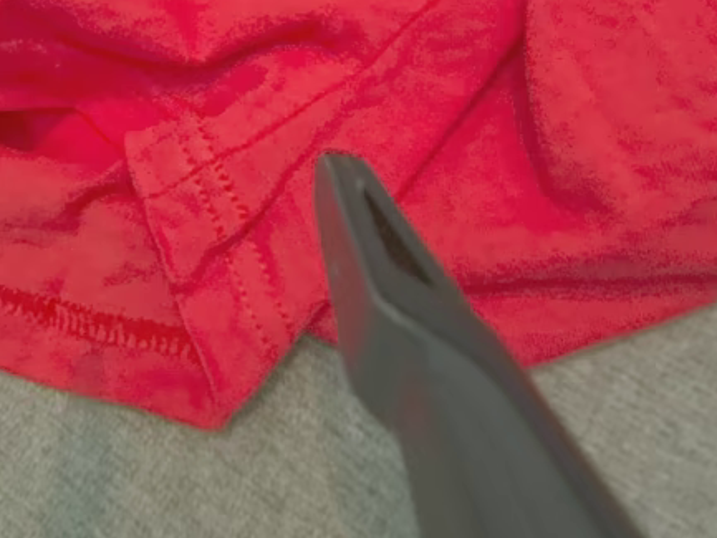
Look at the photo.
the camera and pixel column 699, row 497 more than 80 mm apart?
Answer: Yes.
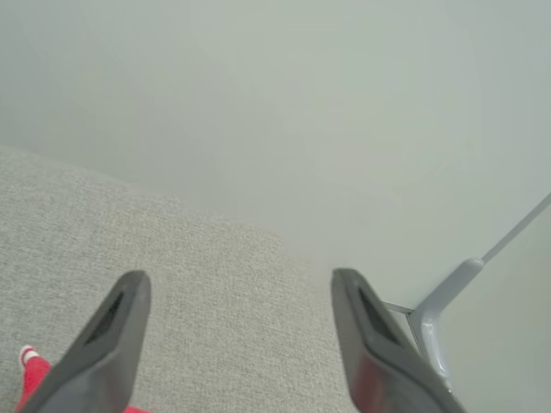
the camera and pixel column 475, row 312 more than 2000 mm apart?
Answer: No.
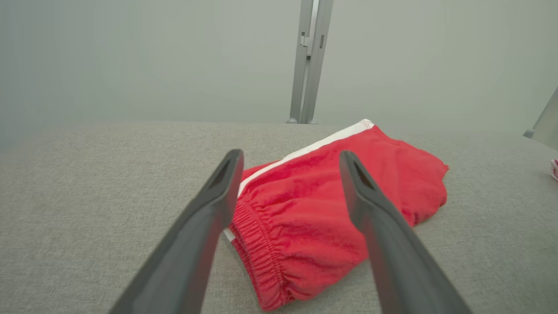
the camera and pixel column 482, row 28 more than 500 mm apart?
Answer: Yes.
